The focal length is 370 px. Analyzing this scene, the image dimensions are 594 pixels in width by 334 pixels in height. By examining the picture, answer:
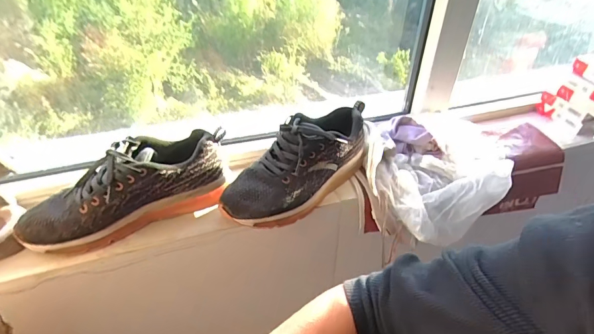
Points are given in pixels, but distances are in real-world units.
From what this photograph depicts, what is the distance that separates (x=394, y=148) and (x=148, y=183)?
36.2 cm

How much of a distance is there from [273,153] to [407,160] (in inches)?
8.45

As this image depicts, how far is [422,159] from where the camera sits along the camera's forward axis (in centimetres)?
57.9

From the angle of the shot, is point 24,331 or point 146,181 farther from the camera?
point 24,331

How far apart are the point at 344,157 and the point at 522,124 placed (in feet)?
1.422

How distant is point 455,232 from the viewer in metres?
0.527

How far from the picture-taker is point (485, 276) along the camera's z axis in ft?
0.841

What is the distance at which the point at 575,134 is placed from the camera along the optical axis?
0.692 m

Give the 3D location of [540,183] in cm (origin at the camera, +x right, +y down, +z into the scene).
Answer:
(42.6, 2.8, 64.9)

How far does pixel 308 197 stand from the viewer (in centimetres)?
49.2

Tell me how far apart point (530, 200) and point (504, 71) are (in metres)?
0.268

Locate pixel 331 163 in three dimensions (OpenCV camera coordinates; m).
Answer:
(0.048, -0.005, 0.508)

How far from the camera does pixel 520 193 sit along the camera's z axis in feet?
2.125

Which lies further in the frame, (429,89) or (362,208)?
(429,89)

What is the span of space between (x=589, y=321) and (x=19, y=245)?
52.9 centimetres

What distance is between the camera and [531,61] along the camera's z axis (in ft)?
2.486

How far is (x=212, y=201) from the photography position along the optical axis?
0.503m

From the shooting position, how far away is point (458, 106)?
0.709 metres

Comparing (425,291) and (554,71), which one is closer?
(425,291)

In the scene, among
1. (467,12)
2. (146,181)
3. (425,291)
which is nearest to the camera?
(425,291)

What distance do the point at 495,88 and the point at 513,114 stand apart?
0.066 meters

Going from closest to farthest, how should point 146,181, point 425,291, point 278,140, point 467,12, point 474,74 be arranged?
point 425,291, point 146,181, point 278,140, point 467,12, point 474,74

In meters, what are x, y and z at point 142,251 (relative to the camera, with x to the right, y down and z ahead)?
(-0.194, 0.106, 0.464)
